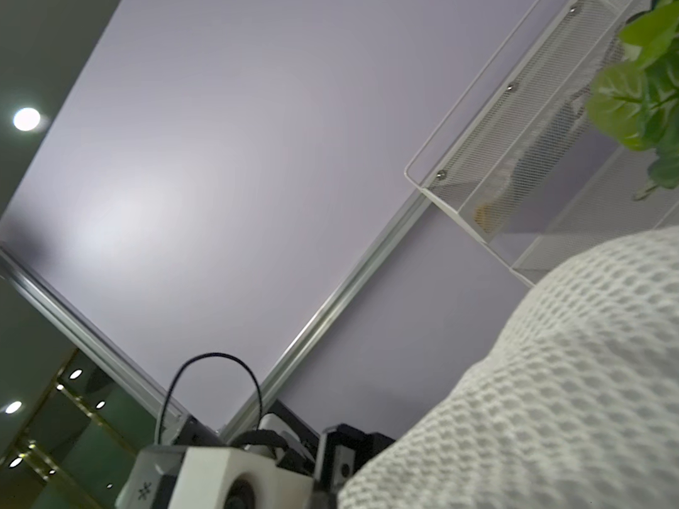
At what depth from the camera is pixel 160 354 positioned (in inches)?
28.74

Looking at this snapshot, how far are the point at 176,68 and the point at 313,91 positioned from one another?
0.725ft

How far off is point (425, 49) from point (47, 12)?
1.836 m

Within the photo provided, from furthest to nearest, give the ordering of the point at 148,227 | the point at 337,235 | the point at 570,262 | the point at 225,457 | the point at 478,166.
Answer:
the point at 148,227 → the point at 337,235 → the point at 478,166 → the point at 225,457 → the point at 570,262

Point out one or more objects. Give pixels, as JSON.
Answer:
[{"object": "mesh", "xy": [654, 428]}]

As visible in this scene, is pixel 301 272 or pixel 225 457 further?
pixel 301 272

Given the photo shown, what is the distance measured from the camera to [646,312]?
6.8 cm

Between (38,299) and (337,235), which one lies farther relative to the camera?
(38,299)

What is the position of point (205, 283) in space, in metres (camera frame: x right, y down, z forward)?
(-0.224, 0.047, 0.704)

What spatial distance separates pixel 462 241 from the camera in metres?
0.639

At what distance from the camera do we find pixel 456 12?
0.610m

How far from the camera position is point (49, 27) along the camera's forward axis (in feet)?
5.851

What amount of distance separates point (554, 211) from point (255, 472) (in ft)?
1.908

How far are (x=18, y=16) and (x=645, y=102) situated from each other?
7.106 feet

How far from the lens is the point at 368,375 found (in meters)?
0.686

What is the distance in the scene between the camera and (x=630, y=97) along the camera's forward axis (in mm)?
242

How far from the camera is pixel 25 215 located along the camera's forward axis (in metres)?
0.732

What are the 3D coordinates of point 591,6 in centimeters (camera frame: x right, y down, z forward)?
(32.4, -29.7, 56.2)
